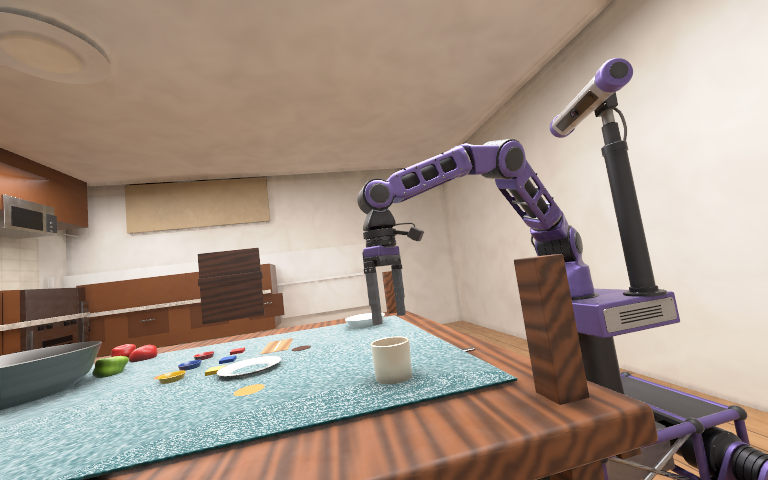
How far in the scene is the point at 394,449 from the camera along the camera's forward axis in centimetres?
44.3

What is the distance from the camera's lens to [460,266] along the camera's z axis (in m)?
5.161

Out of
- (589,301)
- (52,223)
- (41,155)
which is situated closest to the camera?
(589,301)

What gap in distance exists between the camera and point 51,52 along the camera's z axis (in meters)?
2.004

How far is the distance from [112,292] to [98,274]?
0.770m

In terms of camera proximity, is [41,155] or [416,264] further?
[416,264]

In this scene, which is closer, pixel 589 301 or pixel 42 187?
pixel 589 301

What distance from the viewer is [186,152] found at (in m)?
3.771

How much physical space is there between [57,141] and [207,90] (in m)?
1.909

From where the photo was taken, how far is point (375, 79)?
2815 millimetres

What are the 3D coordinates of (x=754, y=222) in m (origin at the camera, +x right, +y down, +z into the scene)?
(1.980, -0.094, 1.646)

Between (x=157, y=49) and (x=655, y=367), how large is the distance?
4.211 meters

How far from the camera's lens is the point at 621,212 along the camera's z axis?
820mm

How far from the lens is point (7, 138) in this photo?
9.820 feet

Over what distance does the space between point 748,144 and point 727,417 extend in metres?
1.664

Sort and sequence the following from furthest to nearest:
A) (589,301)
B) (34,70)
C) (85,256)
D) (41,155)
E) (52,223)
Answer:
(85,256), (52,223), (41,155), (34,70), (589,301)

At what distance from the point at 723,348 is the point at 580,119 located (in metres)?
2.009

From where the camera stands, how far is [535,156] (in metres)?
3.183

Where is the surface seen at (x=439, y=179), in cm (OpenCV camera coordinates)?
(12.0, -13.1, 66.8)

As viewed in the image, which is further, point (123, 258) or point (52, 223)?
point (123, 258)

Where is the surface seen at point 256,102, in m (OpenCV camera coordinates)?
(-1.214, -1.309, 2.931)

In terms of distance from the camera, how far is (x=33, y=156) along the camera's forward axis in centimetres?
339.6

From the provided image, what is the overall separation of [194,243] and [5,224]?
5.961ft
